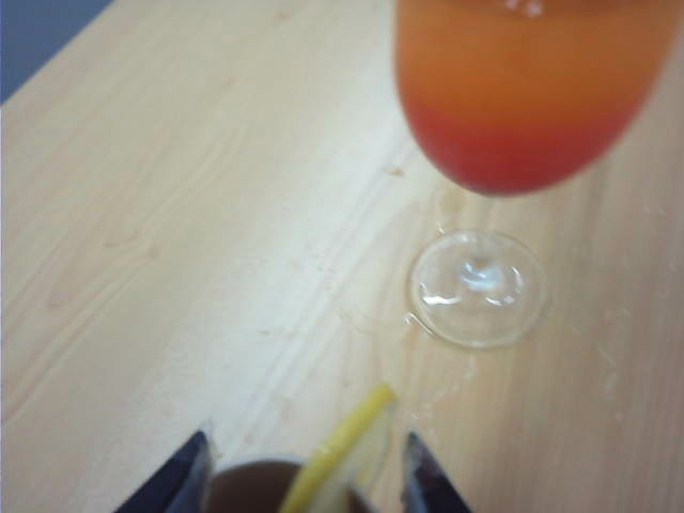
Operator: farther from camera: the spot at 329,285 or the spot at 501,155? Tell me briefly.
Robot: the spot at 329,285
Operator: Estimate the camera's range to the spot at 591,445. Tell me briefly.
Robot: About 8.7 inches from the camera.
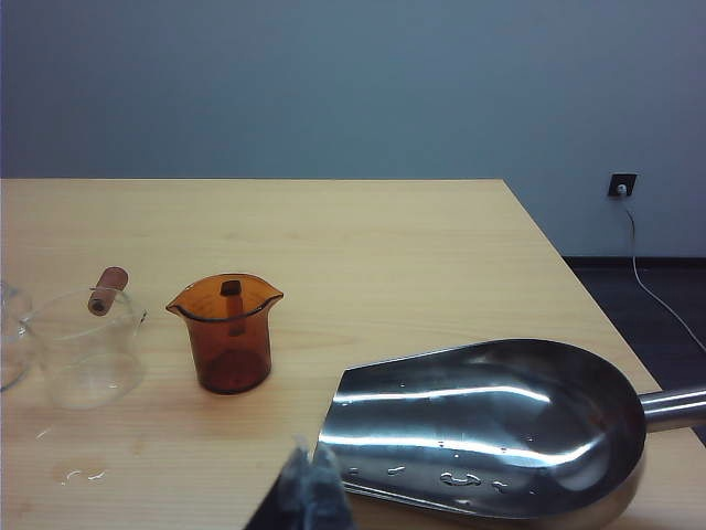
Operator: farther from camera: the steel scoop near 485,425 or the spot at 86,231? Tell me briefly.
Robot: the spot at 86,231
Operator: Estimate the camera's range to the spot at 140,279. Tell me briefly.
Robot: About 18.2 inches from the camera.
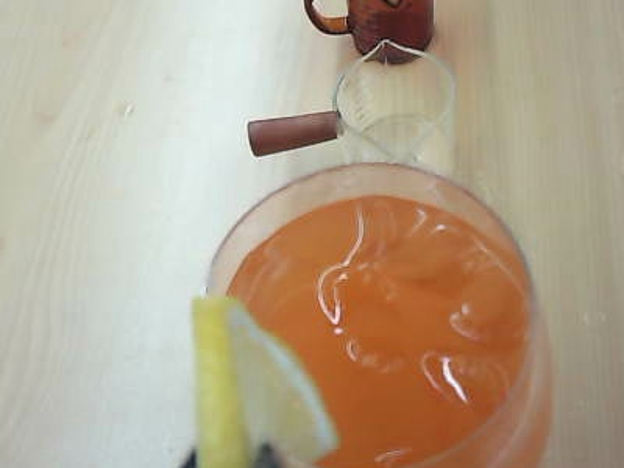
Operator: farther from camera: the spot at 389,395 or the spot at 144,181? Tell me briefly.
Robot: the spot at 144,181
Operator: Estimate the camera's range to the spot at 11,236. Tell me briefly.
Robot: About 16.2 inches from the camera.
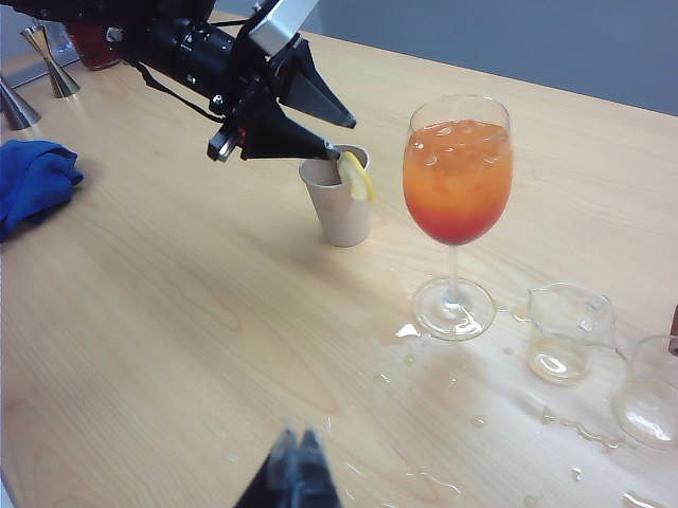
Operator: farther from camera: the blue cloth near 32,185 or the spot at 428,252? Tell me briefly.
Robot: the blue cloth near 32,185
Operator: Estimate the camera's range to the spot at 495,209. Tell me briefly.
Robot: About 13.1 inches from the camera.
